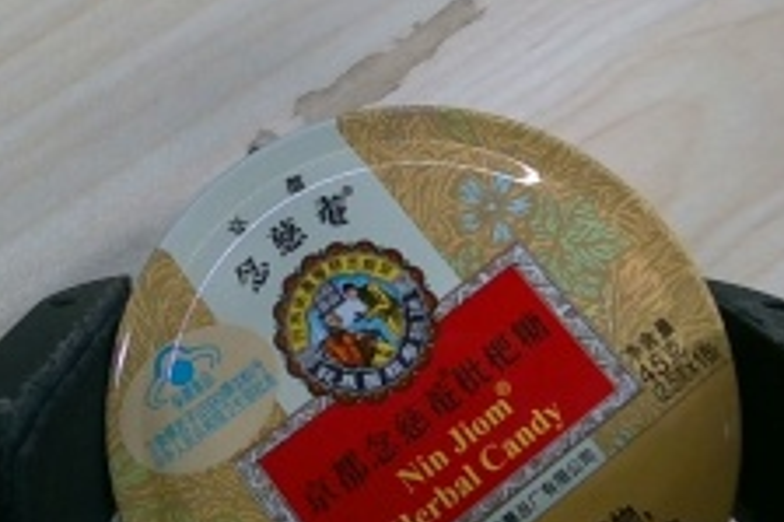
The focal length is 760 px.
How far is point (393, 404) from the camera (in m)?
0.078
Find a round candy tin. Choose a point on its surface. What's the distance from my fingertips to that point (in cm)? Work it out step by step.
Where the fingertips would meet: at (408, 319), depth ~ 11.2 cm
Round candy tin: at (425, 394), depth ~ 7.8 cm
Forward = object depth - fingertip depth = 7.8 - 11.2 = -3.4 cm
Right of the fingertips ~ -0.2 cm
Down from the fingertips ~ 0.6 cm
Straight-line distance = sqrt(forward**2 + right**2 + down**2) = sqrt((-3.4)**2 + (-0.2)**2 + 0.6**2) = 3.5 cm
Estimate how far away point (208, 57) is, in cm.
13.4
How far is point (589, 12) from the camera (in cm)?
13.6
